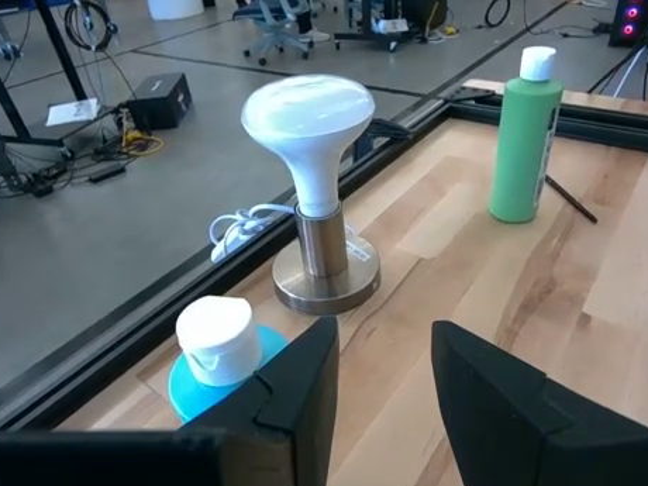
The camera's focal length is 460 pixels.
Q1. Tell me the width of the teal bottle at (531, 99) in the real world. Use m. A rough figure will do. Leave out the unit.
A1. 0.05

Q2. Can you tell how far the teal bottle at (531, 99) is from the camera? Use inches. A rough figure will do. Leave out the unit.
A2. 15

